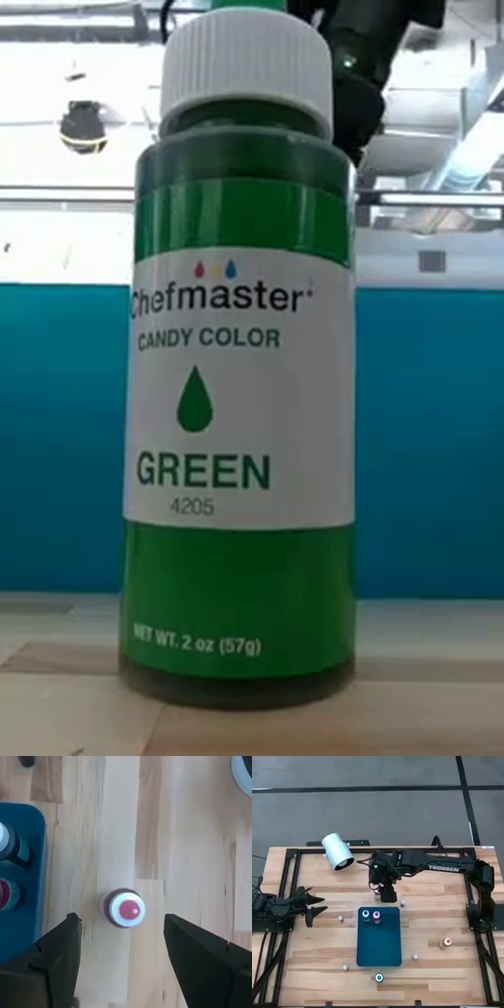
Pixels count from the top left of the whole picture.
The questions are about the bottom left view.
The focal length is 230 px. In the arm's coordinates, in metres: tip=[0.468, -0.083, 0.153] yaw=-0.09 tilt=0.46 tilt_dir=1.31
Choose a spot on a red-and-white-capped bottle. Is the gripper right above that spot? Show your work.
Red-and-white-capped bottle: pixel (123, 908)
Spot straight below the gripper: (107, 914)
Gap right in the picture ≈ 0.012 m
Gap up in the picture ≈ 0.005 m
Picture right, in the arm's axes = (cos(yaw), sin(yaw)) = (cos(-0.09), sin(-0.09)) = (0.996, -0.090)
Picture up, in the arm's axes = (-sin(yaw), cos(yaw)) = (0.090, 0.996)
Move = gap right × picture right + gap up × picture up = 0.012 × (0.996, -0.090) + 0.005 × (0.090, 0.996) = (0.012, 0.004) m
Goal = tip + move = (0.468, -0.083) + (0.012, 0.004) = (0.480, -0.079) m
Length of the move = √(0.012² + 0.004²) = 0.013 m
Lined up (within 0.02 m)? 0.013 < 0.02, so yes
